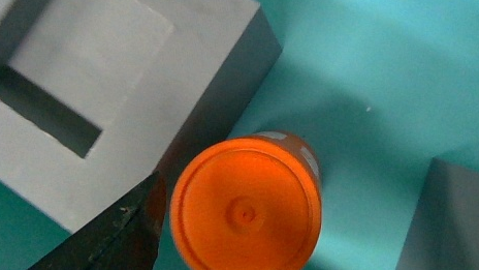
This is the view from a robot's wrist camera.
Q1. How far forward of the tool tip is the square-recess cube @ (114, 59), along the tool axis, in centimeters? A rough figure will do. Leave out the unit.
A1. 5

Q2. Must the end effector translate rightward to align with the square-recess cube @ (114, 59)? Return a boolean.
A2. False

